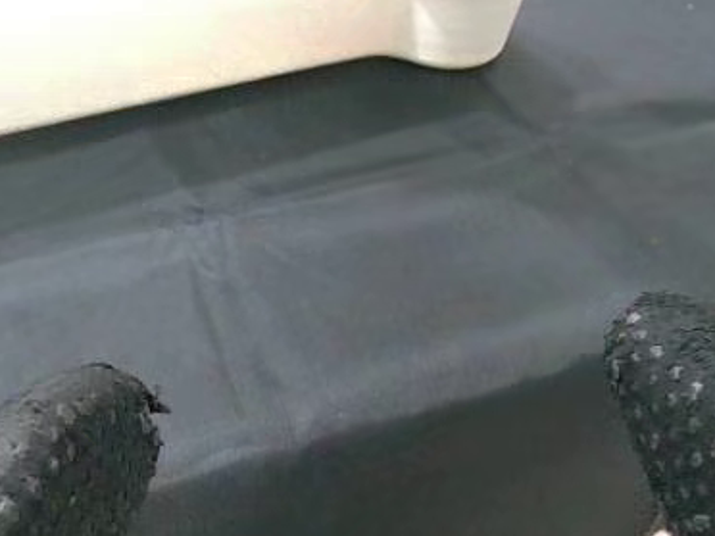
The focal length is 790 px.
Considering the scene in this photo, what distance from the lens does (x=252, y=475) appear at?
0.617 feet

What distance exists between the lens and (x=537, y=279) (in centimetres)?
24.1

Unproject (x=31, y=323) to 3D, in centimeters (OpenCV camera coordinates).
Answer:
(-8.8, 1.5, 20.7)

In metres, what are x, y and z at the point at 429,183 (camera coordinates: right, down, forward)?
(0.024, -0.028, 0.268)

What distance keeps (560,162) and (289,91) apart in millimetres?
102

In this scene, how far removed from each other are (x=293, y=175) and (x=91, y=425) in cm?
18.6

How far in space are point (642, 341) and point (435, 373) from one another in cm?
12.1

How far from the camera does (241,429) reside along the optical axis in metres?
0.192

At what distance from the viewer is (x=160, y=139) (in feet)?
0.874

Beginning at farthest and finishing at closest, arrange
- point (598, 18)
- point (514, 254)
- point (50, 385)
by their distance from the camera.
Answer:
point (598, 18) > point (514, 254) > point (50, 385)

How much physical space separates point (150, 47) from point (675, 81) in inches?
8.42

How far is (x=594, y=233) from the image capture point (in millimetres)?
260

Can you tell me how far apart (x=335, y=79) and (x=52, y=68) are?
10.5 centimetres

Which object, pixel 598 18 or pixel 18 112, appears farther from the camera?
pixel 598 18

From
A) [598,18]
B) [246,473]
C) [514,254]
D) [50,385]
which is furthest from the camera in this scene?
[598,18]

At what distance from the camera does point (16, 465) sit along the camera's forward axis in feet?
0.221

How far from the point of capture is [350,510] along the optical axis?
203 mm

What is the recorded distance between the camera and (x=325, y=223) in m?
0.247

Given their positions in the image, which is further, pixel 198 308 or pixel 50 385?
pixel 198 308

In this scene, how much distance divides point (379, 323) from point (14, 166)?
5.09 inches

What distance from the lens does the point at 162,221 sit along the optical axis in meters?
0.239

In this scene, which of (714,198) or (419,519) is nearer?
(419,519)

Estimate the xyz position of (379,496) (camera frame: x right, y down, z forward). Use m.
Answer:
(0.006, 0.061, 0.206)
